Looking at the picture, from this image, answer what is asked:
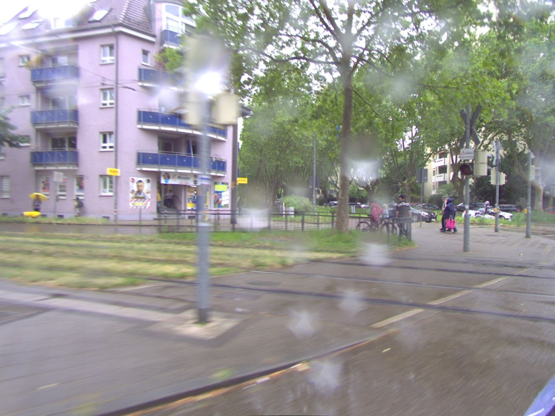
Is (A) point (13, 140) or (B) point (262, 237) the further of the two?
(A) point (13, 140)

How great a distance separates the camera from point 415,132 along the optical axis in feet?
145

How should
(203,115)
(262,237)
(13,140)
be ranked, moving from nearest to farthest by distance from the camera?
(203,115) → (262,237) → (13,140)

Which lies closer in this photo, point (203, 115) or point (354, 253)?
point (203, 115)

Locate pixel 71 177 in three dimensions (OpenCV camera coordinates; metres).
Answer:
(-13.95, -2.00, 23.90)

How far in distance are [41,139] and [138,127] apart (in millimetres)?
7588

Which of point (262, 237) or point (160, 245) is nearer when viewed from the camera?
point (160, 245)

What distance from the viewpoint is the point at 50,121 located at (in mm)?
23597

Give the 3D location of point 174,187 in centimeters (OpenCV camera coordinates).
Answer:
(-772, -152, 2639)

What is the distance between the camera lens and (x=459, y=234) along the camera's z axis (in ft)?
49.4

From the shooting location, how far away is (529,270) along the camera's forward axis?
7.50 m

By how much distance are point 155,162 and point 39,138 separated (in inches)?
341

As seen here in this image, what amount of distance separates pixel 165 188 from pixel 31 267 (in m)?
19.8

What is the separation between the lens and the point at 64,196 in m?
24.3

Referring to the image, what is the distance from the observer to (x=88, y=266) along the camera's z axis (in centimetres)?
770

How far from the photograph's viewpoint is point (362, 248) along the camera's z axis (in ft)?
34.3

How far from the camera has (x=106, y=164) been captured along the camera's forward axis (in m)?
23.0

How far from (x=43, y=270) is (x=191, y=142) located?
2128cm

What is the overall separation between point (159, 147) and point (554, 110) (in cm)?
3123

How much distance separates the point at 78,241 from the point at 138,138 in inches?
499

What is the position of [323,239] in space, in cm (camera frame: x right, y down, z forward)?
(159, 106, 1184)

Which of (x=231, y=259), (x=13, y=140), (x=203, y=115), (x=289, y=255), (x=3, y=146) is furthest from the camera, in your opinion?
(x=3, y=146)

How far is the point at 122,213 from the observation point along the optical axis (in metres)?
22.8
